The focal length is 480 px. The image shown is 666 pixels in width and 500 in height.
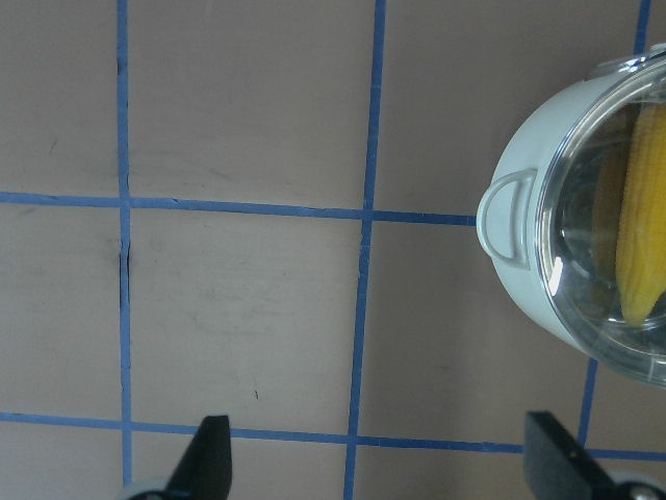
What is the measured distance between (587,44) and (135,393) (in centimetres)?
56.0

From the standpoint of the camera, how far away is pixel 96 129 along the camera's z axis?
0.46 m

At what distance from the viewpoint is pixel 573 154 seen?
0.33 metres

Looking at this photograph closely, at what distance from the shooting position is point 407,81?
1.476 ft

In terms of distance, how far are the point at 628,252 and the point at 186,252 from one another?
39.8 cm

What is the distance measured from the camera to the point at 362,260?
0.48 meters

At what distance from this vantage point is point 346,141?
0.46 meters

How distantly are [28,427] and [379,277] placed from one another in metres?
0.41

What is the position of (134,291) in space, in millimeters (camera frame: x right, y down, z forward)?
(-205, 42, 486)

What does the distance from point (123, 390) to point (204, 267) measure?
16.0cm

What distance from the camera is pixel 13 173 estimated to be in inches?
18.54

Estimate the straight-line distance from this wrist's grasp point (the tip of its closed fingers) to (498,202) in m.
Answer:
0.26

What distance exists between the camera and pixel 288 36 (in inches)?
17.56

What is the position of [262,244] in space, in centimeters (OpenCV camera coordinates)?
(-7.4, -0.5, 47.6)

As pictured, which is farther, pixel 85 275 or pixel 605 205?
pixel 85 275

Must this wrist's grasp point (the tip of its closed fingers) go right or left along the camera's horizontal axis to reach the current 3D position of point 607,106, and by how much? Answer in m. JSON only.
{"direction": "right", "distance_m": 0.169}

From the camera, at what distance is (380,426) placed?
50.2cm

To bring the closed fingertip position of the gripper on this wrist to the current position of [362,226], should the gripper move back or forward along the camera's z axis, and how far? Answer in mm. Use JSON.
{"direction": "forward", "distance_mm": 311}

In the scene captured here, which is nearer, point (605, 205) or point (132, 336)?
point (605, 205)

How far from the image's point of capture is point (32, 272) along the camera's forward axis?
48.6 centimetres

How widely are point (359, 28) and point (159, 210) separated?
0.26 meters

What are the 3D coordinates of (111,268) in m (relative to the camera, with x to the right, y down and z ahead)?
(-0.227, 0.019, 0.483)

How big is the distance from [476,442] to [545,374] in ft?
0.33

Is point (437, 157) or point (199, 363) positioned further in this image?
point (199, 363)

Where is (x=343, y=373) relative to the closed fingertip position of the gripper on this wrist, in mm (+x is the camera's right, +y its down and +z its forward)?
(-5, 69, 334)
